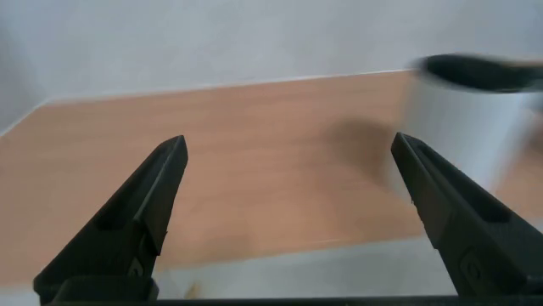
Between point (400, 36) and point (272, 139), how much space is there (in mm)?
573

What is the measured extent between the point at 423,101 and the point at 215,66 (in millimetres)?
616

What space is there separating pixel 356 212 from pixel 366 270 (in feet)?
0.314

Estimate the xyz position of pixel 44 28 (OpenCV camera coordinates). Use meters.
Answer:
(-0.585, -0.328, 0.695)

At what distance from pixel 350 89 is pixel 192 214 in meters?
0.584

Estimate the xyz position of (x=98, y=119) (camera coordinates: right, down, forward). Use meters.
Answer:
(-0.440, -0.094, 0.691)

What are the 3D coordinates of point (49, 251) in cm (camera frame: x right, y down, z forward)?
(-31.4, 13.3, 38.1)

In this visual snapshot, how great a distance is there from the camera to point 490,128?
0.327m

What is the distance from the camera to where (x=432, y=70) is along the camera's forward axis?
361mm

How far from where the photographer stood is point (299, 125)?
64.0 centimetres

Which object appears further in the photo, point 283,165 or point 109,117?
point 109,117

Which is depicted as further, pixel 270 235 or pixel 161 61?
pixel 161 61

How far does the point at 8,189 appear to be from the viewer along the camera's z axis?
48.5cm

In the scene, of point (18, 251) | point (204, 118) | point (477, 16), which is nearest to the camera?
point (18, 251)

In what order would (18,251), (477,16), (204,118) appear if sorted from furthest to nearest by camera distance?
(477,16)
(204,118)
(18,251)

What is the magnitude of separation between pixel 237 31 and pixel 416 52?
57.7cm

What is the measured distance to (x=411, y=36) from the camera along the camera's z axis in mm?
852

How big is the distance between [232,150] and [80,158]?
0.312m

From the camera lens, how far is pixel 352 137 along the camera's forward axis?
0.595 m

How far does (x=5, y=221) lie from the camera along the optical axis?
0.428 meters

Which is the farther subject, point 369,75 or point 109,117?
point 369,75

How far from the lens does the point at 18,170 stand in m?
0.531

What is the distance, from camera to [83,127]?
2.169ft
